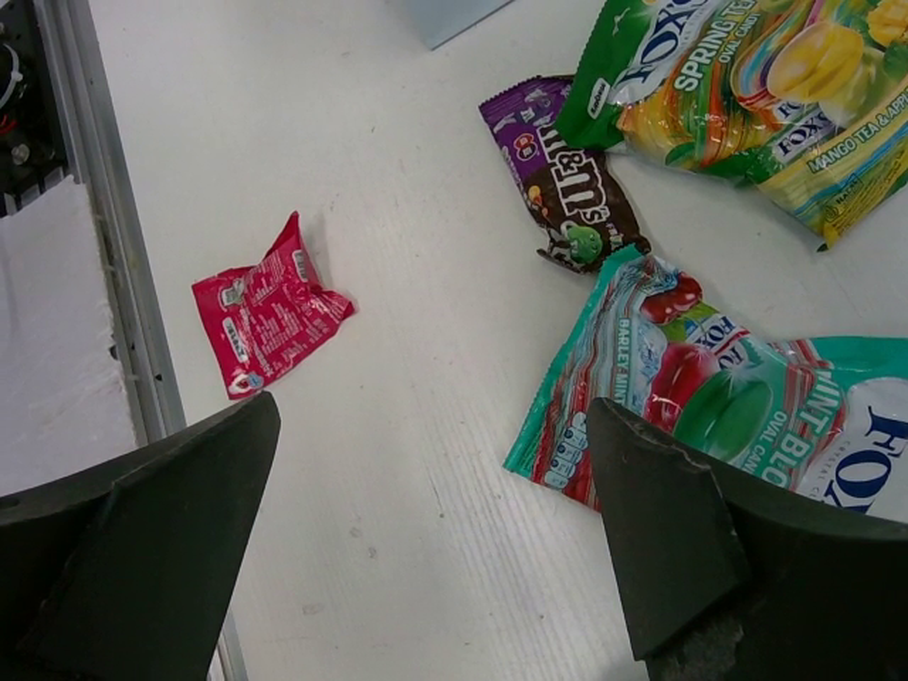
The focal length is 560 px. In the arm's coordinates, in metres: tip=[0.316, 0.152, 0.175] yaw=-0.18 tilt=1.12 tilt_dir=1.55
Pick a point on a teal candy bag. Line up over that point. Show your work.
Teal candy bag: pixel (805, 414)
Going straight down, the gripper lands at: (528, 436)
Offset right in the picture ≈ 0.117 m
Offset up in the picture ≈ 0.006 m
Picture right, in the arm's axes = (cos(yaw), sin(yaw)) = (cos(-0.18), sin(-0.18)) = (0.984, -0.179)
Picture up, in the arm's axes = (-sin(yaw), cos(yaw)) = (0.179, 0.984)
Move = offset right × picture right + offset up × picture up = 0.117 × (0.984, -0.179) + 0.006 × (0.179, 0.984) = (0.116, -0.015) m
Target = tip + move = (0.316, 0.152) + (0.116, -0.015) = (0.432, 0.137) m
Length of the move = √(0.116² + (-0.015)²) = 0.117 m
Lined up before moving (within 0.02 m)? 0.117 ≥ 0.02, so no
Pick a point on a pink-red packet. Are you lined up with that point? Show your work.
Pink-red packet: pixel (270, 312)
Going straight down, the gripper lands at: (528, 436)
Offset right in the picture ≈ -0.166 m
Offset up in the picture ≈ 0.080 m
Picture right, in the arm's axes = (cos(yaw), sin(yaw)) = (cos(-0.18), sin(-0.18)) = (0.984, -0.179)
Picture up, in the arm's axes = (-sin(yaw), cos(yaw)) = (0.179, 0.984)
Move = offset right × picture right + offset up × picture up = -0.166 × (0.984, -0.179) + 0.080 × (0.179, 0.984) = (-0.149, 0.108) m
Target = tip + move = (0.316, 0.152) + (-0.149, 0.108) = (0.167, 0.260) m
Length of the move = √((-0.149)² + 0.108²) = 0.184 m
Lined up (within 0.02 m)? 0.184 ≥ 0.02, so no
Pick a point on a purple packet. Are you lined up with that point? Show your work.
Purple packet: pixel (572, 195)
Going straight down, the gripper lands at: (528, 436)
Offset right in the picture ≈ 0.026 m
Offset up in the picture ≈ 0.125 m
Picture right, in the arm's axes = (cos(yaw), sin(yaw)) = (cos(-0.18), sin(-0.18)) = (0.984, -0.179)
Picture up, in the arm's axes = (-sin(yaw), cos(yaw)) = (0.179, 0.984)
Move = offset right × picture right + offset up × picture up = 0.026 × (0.984, -0.179) + 0.125 × (0.179, 0.984) = (0.048, 0.118) m
Target = tip + move = (0.316, 0.152) + (0.048, 0.118) = (0.364, 0.270) m
Length of the move = √(0.048² + 0.118²) = 0.127 m
Lined up (within 0.02 m)? 0.127 ≥ 0.02, so no
